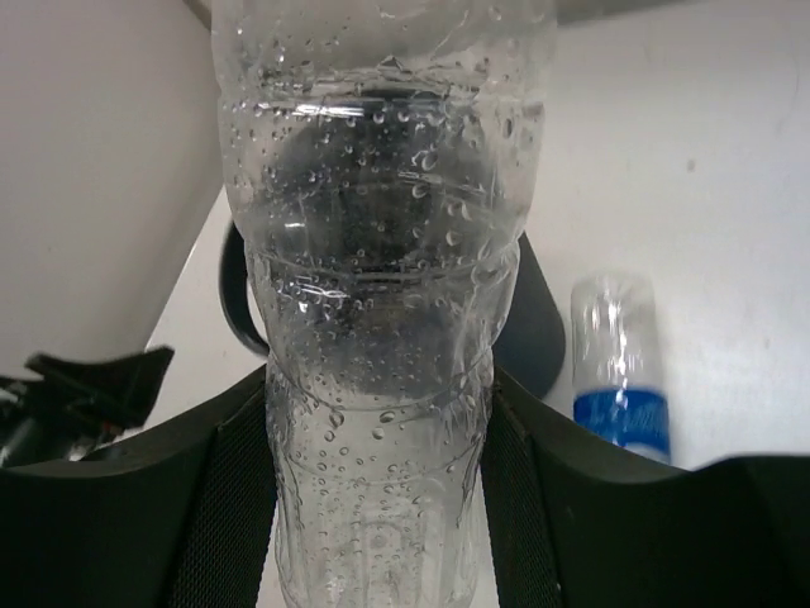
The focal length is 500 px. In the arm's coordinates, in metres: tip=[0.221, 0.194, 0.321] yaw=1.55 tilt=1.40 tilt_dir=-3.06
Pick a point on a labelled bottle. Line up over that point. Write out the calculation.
Labelled bottle: pixel (620, 398)
Where the gripper would land: (590, 494)
Error right in the image ≈ 0.040 m
Error up in the image ≈ 0.057 m
Image right, in the arm's axes = (cos(yaw), sin(yaw)) = (cos(1.55), sin(1.55)) = (0.021, 1.000)
Image up, in the arm's axes = (-sin(yaw), cos(yaw)) = (-1.000, 0.021)
Move = error right × image right + error up × image up = 0.040 × (0.021, 1.000) + 0.057 × (-1.000, 0.021) = (-0.056, 0.041) m
Target = tip + move = (0.221, 0.194) + (-0.056, 0.041) = (0.165, 0.235) m
Distance to move = √((-0.056)² + 0.041²) = 0.069 m
Already lined up (within 0.02 m)? 0.069 ≥ 0.02, so no
